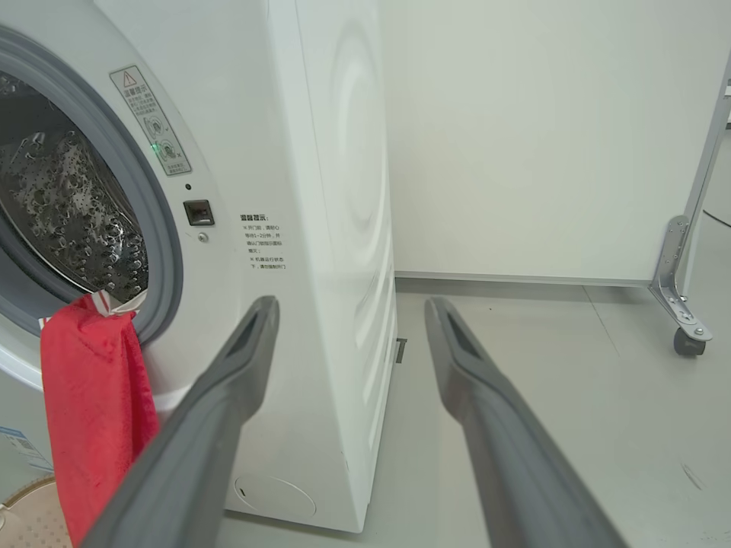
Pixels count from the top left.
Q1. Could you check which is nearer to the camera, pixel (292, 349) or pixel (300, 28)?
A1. Pixel (300, 28)

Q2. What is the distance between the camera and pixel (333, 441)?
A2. 37.5 centimeters

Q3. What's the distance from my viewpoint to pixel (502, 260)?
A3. 91.7 centimeters

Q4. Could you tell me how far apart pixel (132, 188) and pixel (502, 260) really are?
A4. 80.6 centimeters

